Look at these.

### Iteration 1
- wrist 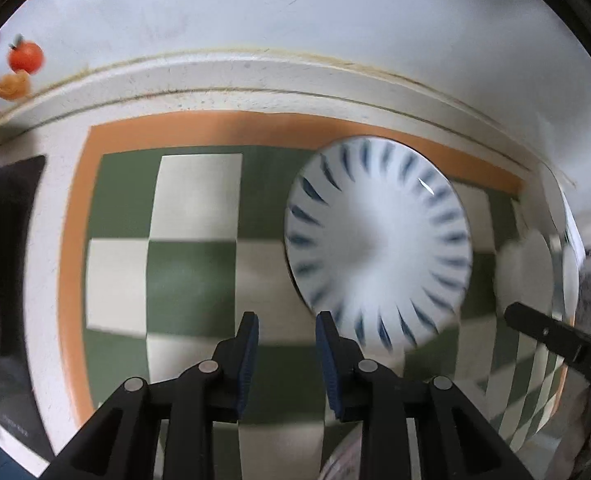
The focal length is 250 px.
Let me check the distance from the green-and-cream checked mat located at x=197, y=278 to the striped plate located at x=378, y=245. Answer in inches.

6.2 inches

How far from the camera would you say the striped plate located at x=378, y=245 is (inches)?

8.5 inches

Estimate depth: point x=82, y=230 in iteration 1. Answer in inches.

7.1 inches

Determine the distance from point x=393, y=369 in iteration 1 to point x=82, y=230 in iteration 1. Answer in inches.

13.0 inches


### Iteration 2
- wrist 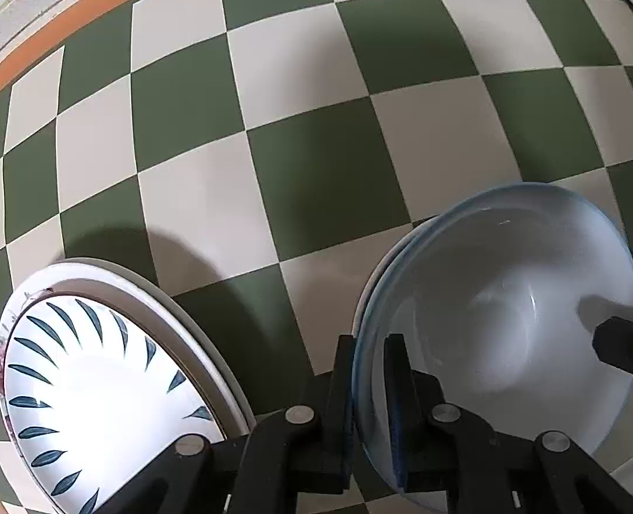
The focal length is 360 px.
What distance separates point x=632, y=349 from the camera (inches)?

3.4 inches

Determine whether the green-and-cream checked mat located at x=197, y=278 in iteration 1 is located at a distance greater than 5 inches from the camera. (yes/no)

Yes

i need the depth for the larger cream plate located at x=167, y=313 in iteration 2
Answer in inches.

6.2 inches

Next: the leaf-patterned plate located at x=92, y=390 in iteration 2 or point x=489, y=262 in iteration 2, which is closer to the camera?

Point x=489, y=262 in iteration 2

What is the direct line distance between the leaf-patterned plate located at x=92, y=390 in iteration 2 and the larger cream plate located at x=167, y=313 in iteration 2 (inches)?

3.8 inches

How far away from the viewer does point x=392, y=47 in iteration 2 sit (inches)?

7.8 inches

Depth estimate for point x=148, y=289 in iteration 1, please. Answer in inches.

7.3 inches

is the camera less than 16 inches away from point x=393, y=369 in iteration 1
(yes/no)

Yes

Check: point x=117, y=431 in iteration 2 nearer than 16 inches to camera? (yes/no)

Yes

